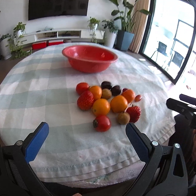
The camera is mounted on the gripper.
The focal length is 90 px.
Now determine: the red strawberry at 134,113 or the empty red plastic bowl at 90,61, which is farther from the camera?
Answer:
The empty red plastic bowl sits farther back.
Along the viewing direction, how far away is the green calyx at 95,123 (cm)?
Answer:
It's roughly 18.6 centimeters from the lens.
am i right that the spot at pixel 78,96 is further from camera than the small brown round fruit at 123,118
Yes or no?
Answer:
Yes.
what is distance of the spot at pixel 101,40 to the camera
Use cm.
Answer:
I'd say 208.1 centimeters.
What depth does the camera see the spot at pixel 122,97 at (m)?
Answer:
Approximately 0.223 meters.
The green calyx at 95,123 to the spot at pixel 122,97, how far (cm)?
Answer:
Roughly 9.1 centimeters in a straight line.
